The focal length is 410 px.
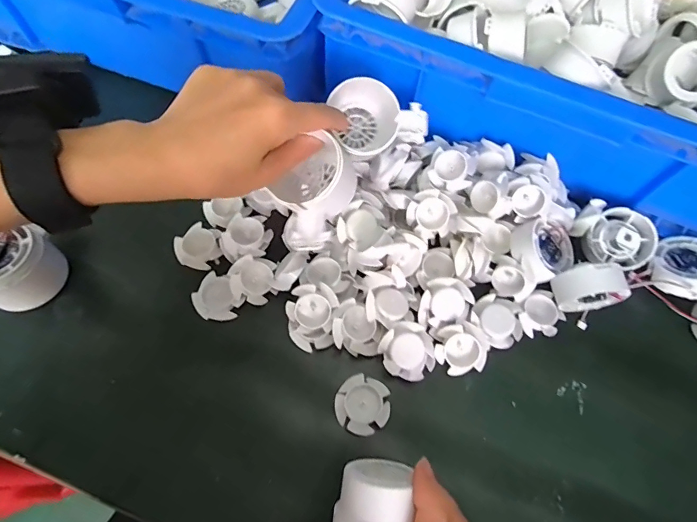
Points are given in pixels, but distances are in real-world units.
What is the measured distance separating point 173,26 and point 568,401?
0.450m

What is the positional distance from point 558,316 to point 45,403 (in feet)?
1.312

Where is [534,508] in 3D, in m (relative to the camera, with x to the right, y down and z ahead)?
(0.132, 0.175, 0.293)

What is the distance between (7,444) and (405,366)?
28.3 cm

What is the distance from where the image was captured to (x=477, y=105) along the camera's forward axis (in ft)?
1.100

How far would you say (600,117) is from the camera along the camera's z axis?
29.7 centimetres

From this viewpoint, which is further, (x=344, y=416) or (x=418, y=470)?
(x=344, y=416)

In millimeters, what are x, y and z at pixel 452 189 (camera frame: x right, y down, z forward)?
(92, -64, 354)

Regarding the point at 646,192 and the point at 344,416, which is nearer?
the point at 344,416

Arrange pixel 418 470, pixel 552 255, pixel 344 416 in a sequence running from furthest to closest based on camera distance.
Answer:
pixel 552 255
pixel 344 416
pixel 418 470

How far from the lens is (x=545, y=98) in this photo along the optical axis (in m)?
0.302

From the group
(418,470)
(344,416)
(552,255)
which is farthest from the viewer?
(552,255)

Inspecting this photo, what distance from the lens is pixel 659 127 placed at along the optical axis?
0.287 meters

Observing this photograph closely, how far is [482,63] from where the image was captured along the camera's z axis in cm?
30.6

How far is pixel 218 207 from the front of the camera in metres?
0.381

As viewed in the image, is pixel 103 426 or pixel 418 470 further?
pixel 103 426

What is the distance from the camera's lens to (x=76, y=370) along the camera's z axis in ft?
1.079

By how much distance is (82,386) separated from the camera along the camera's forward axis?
0.325 meters

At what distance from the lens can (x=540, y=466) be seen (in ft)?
1.003

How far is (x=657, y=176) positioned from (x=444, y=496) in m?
0.307

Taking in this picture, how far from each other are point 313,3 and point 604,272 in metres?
0.309

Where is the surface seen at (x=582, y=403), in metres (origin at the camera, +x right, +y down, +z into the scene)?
(0.186, 0.112, 0.322)

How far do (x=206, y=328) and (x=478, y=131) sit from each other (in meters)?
0.293
